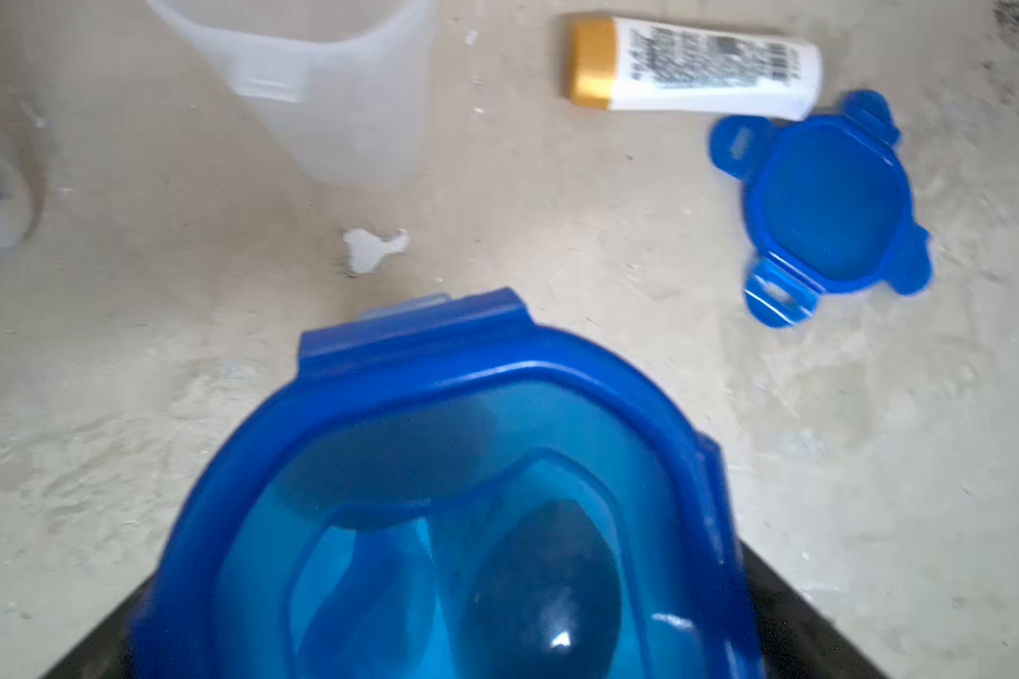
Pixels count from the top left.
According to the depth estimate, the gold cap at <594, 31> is 0.25 metres from the camera.
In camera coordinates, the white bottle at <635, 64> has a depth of 0.25 metres.
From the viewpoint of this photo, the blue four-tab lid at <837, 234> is 0.26 metres away.
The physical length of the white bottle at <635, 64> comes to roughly 0.12 metres.
